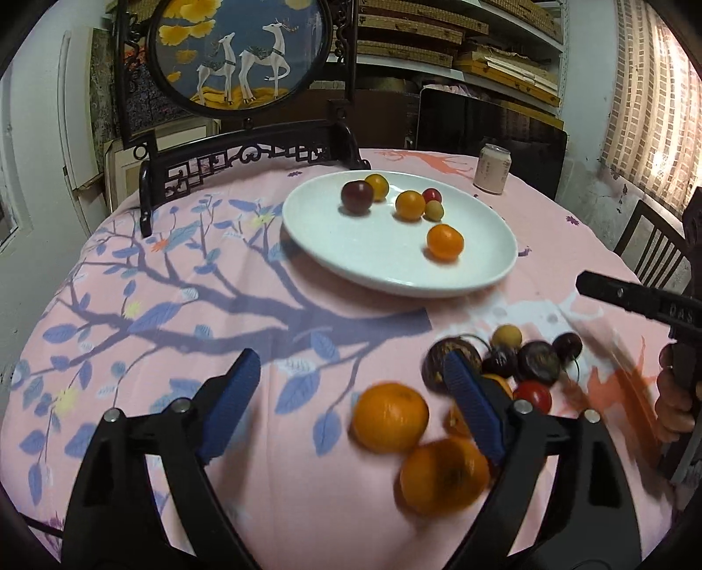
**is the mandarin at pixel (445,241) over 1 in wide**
Yes

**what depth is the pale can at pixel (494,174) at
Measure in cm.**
43.1 cm

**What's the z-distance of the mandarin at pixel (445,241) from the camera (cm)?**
24.6 cm

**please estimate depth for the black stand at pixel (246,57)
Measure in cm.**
28.3 cm

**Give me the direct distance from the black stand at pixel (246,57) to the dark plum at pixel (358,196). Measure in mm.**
293 mm

